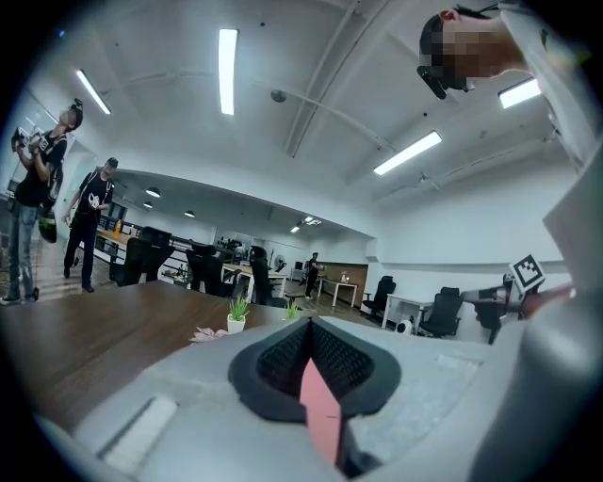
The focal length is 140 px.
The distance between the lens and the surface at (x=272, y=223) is 4.60 meters.
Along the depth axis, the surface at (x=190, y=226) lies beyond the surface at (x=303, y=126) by 1.75 meters.
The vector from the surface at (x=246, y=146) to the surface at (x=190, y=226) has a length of 3.14 meters.
